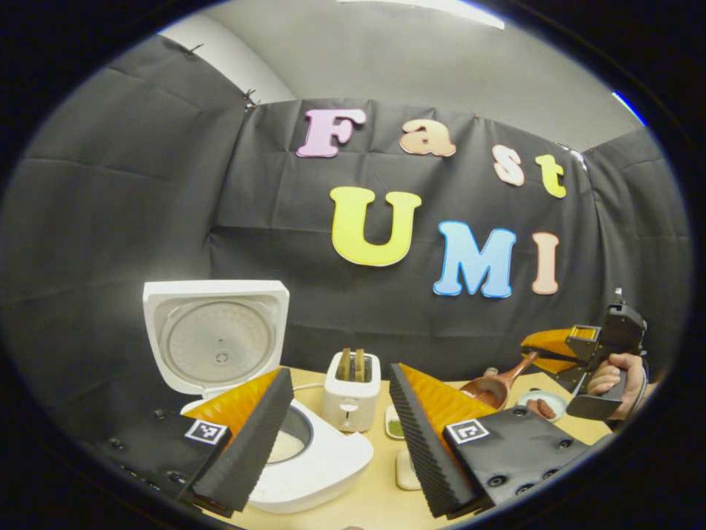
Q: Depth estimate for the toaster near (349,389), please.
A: about 0.483 m
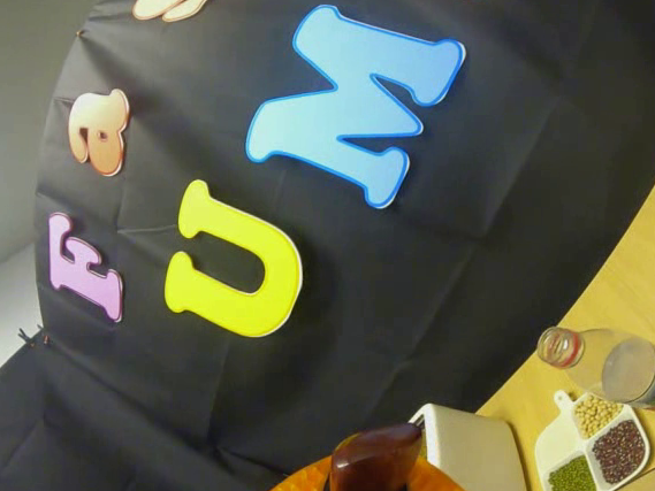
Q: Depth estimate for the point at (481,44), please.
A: about 0.490 m
